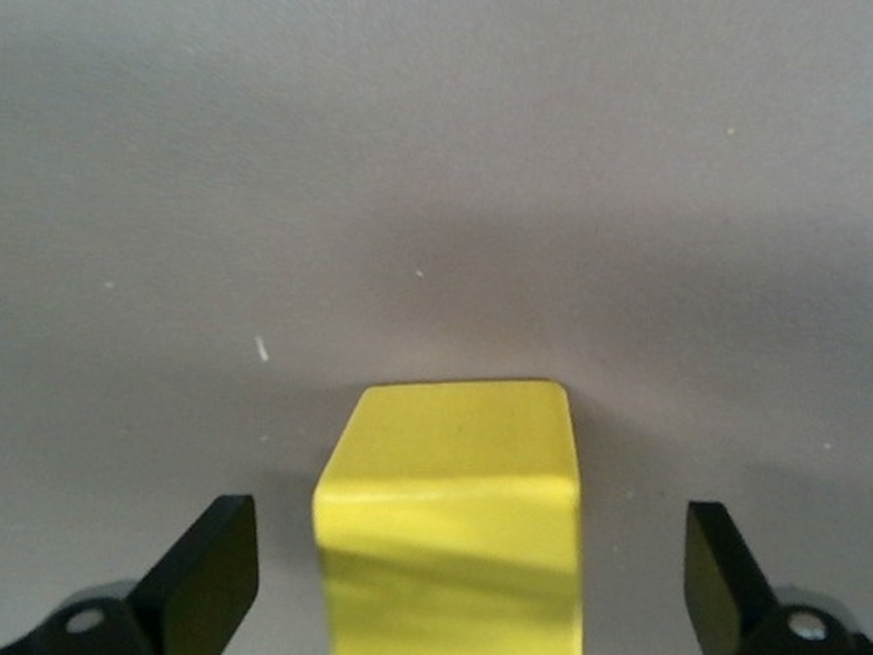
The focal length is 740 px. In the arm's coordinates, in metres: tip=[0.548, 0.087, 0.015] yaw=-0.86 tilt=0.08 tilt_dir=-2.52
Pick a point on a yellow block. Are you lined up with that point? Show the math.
Yellow block: at (450, 555)
Going straight down, the gripper lands at: (478, 519)
Gap right in the image ~ -0.003 m
Gap up in the image ~ 0.012 m (as if seen from straight overhead; perspective puts the point's pixel below the landing spot)
Image right, in the arm's axes = (cos(yaw), sin(yaw)) = (cos(-0.86), sin(-0.86)) = (0.652, -0.758)
Image up, in the arm's axes = (-sin(yaw), cos(yaw)) = (0.758, 0.652)
Move = gap right * image right + gap up * image up = -0.003 * (0.652, -0.758) + 0.012 * (0.758, 0.652) = (0.007, 0.010) m
Goal = tip + move = (0.548, 0.087) + (0.007, 0.010) = (0.555, 0.097) m
Distance to move = sqrt(0.007**2 + 0.010**2) = 0.012 m
Lined up (within 0.02 m)? 0.012 < 0.02, so yes
